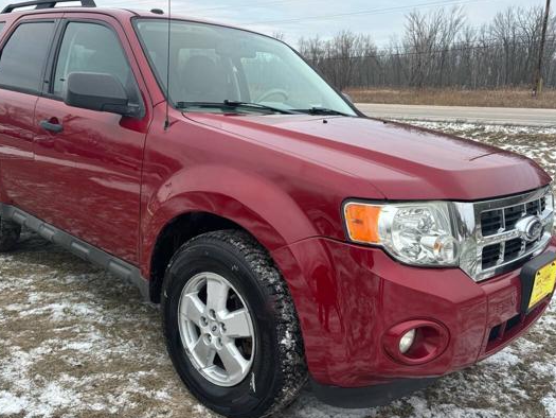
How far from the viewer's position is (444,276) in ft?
5.90

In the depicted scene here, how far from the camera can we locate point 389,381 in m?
1.91

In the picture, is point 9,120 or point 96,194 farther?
point 9,120

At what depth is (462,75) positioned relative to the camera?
47.8 meters

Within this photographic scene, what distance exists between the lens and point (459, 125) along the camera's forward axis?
13.9 metres

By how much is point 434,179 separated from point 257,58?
1841mm

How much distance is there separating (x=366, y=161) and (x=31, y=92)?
2.53 m

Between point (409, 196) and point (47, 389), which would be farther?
point (47, 389)

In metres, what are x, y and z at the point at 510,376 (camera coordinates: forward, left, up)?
(2.74, -1.23, -0.88)

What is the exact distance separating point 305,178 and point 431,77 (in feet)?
164

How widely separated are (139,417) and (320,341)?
0.94m

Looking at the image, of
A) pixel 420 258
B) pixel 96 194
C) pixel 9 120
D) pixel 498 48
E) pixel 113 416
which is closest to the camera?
pixel 420 258

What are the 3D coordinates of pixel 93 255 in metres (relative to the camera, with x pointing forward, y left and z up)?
(3.00, 1.09, -0.27)

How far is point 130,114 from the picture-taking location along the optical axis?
2571mm

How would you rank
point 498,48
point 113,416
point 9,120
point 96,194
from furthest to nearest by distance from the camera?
point 498,48 > point 9,120 > point 96,194 > point 113,416

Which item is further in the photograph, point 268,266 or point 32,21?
point 32,21

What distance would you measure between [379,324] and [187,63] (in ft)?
5.93

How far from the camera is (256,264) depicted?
198 centimetres

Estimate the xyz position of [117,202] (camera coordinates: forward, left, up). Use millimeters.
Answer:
(2705, 860, 37)

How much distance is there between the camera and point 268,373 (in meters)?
1.99

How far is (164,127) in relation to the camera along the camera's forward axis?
96.0 inches

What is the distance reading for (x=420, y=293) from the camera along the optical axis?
5.71 feet

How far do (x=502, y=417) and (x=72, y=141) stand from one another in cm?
265
